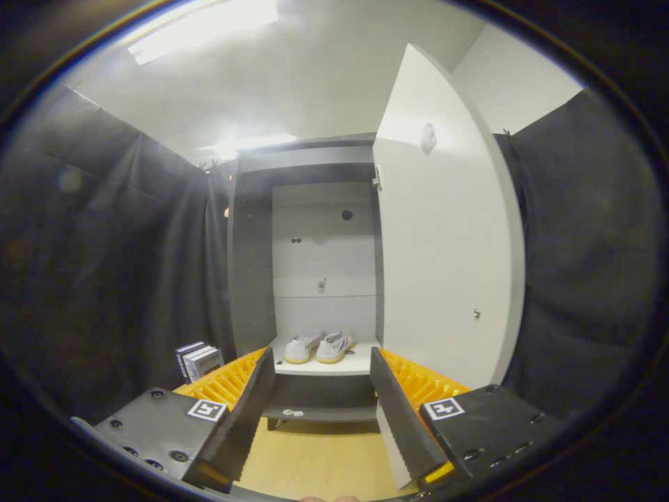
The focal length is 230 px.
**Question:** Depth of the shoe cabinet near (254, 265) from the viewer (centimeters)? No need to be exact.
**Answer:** Its depth is about 58 centimeters.

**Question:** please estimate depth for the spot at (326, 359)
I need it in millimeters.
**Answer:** 489 millimeters.

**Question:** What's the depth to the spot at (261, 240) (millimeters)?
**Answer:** Roughly 655 millimeters from the viewpoint.

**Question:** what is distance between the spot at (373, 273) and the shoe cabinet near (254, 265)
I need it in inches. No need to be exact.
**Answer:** Somewhere around 15 inches.

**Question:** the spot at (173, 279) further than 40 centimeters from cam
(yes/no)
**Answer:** Yes.

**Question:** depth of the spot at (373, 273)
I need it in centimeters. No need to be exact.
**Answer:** It's roughly 74 centimeters from the lens.

